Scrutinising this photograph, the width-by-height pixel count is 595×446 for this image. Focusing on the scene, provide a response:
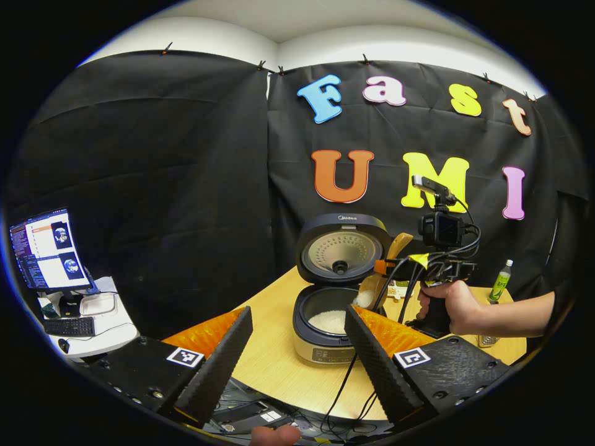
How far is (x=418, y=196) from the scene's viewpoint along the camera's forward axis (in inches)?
31.28

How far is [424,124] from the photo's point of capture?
2.277 feet

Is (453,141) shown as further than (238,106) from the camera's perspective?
No

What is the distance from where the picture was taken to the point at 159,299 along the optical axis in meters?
0.745

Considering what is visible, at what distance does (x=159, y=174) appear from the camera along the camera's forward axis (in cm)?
68.4

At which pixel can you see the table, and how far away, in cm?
(276,365), 35.4 cm

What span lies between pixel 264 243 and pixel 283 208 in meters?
0.264

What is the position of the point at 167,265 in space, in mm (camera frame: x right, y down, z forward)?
(-622, 223, 773)

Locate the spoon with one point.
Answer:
(373,284)

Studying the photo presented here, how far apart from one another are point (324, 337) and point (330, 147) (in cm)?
94.0

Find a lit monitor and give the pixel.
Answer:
[49,251]

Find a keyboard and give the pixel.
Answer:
[68, 326]

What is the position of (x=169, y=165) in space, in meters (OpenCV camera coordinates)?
(-0.567, -0.291, 0.707)

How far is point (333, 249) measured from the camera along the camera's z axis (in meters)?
0.452

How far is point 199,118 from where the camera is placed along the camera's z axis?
738mm

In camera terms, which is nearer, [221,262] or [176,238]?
[176,238]

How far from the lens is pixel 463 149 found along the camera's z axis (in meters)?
0.613

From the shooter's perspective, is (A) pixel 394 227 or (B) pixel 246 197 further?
(B) pixel 246 197

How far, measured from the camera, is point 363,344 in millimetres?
95

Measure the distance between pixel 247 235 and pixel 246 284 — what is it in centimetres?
34.1

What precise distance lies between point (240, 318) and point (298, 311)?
1.159 ft
